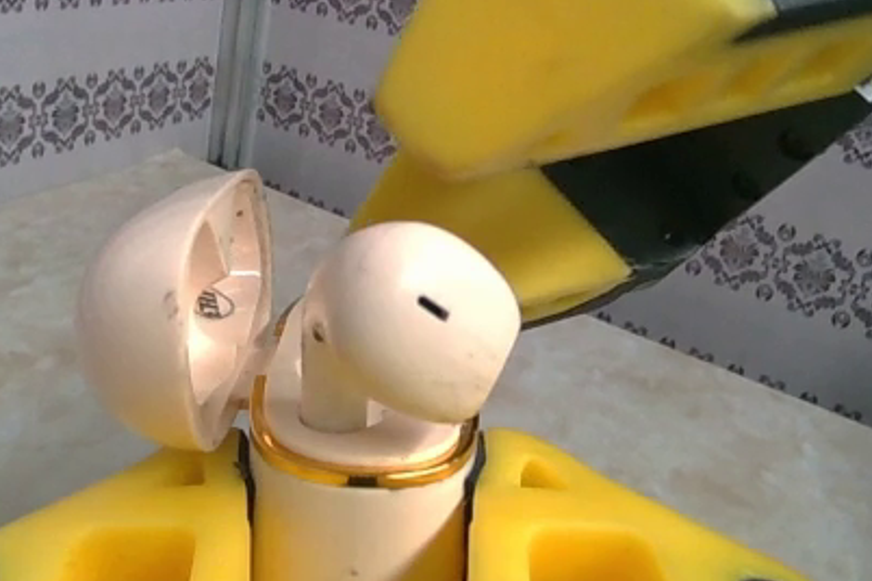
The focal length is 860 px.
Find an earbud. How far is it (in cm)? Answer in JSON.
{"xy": [413, 319], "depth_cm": 6.7}
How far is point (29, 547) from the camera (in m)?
0.066
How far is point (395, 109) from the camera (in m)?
0.098
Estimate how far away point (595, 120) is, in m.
0.093
